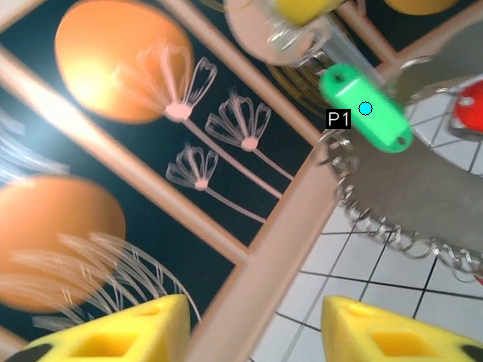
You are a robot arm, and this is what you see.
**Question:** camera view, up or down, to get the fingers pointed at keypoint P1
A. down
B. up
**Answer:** B

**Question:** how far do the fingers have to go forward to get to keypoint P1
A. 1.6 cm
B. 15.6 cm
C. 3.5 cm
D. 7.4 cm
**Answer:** D

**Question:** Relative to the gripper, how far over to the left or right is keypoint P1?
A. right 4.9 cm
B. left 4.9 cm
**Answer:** A

